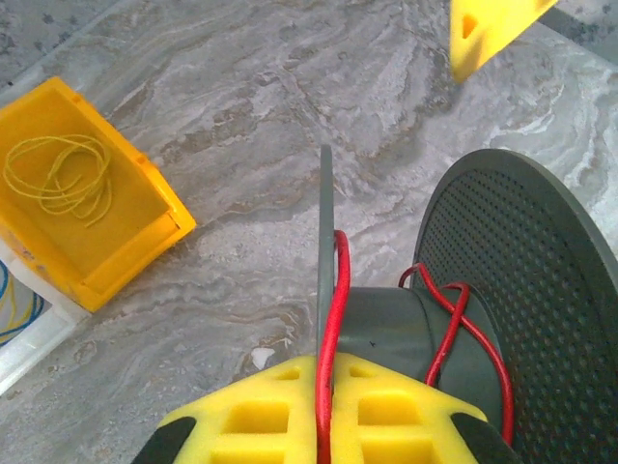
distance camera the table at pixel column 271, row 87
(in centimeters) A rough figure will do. 46 cm
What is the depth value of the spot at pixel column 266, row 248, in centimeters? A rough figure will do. 39 cm
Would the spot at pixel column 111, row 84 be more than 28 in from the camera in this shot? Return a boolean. False
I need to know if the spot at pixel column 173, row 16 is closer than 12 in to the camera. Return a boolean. False
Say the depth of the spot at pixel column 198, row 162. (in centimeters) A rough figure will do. 42 cm
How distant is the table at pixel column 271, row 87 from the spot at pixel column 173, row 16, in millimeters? 166 mm
